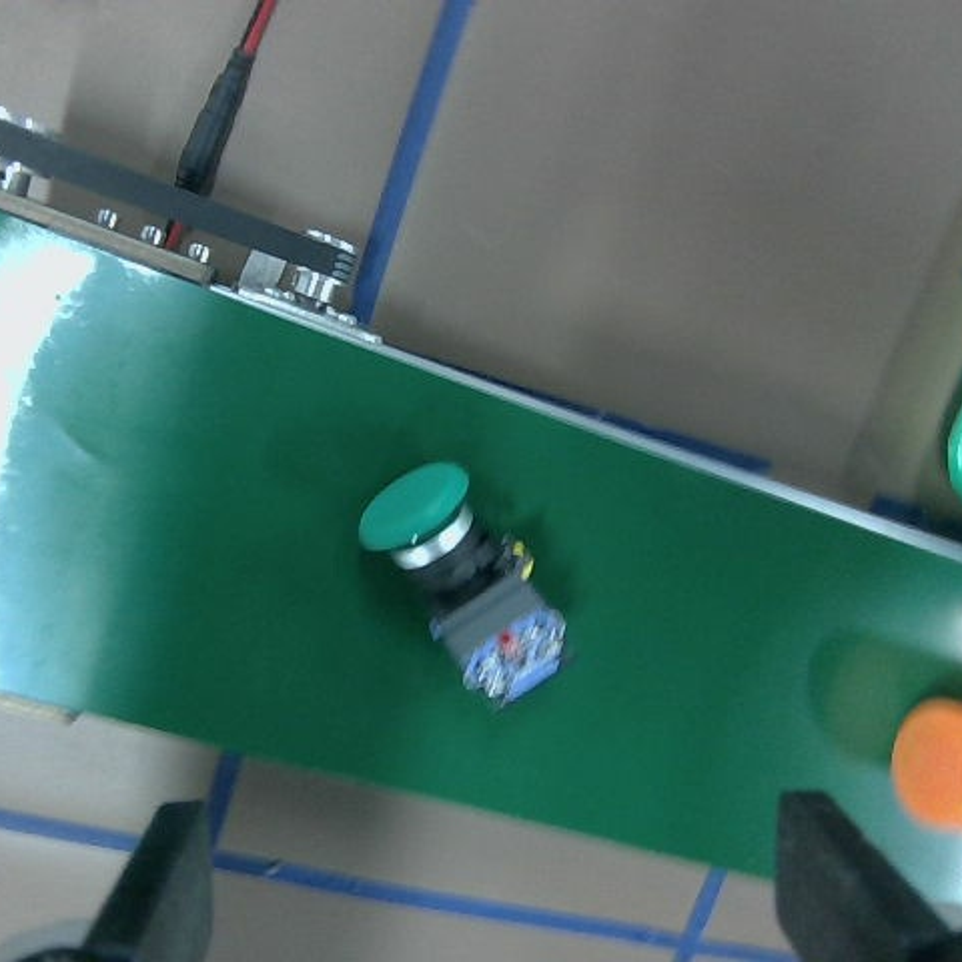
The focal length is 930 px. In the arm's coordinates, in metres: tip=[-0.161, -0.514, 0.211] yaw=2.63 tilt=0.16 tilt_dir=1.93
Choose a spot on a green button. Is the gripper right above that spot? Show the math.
Green button: at (409, 512)
Where the gripper would land: (398, 565)
Error right in the picture ~ 0.004 m
Error up in the picture ~ 0.018 m
Picture right, in the arm's axes = (cos(yaw), sin(yaw)) = (cos(2.63), sin(2.63)) = (-0.872, 0.490)
Picture up, in the arm's axes = (-sin(yaw), cos(yaw)) = (-0.490, -0.872)
Move = error right * picture right + error up * picture up = 0.004 * (-0.872, 0.490) + 0.018 * (-0.490, -0.872) = (-0.012, -0.014) m
New position = tip + move = (-0.161, -0.514) + (-0.012, -0.014) = (-0.173, -0.528) m
Distance to move = sqrt((-0.012)**2 + (-0.014)**2) = 0.018 m
Lined up (within 0.02 m)? 0.018 < 0.02, so yes
